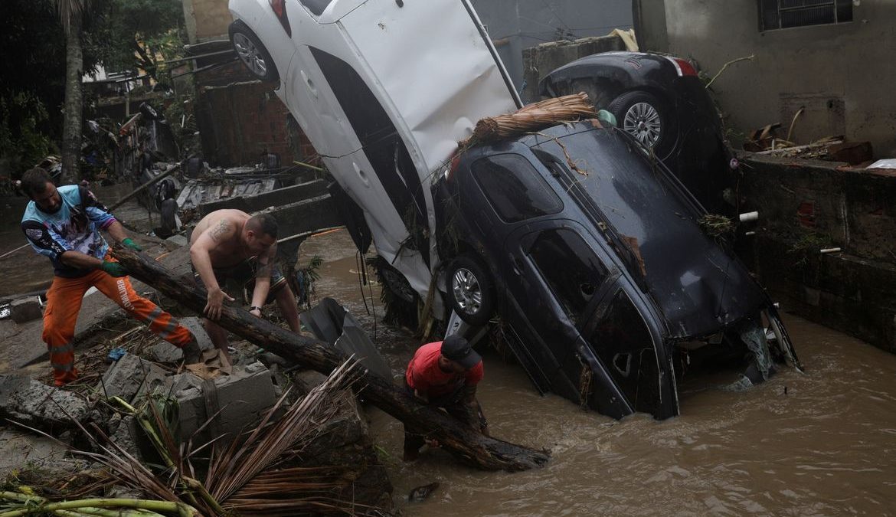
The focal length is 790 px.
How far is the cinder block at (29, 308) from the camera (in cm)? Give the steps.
Edges: (10, 313), (44, 306)
Physical span ≈ 35.8 cm
Span in the image = √((44 - 10)² + (313 - 306)²) = 35 px
Distance = focal length · physical span / span in the image = 790 · 35.8 / 35 = 808.1 cm
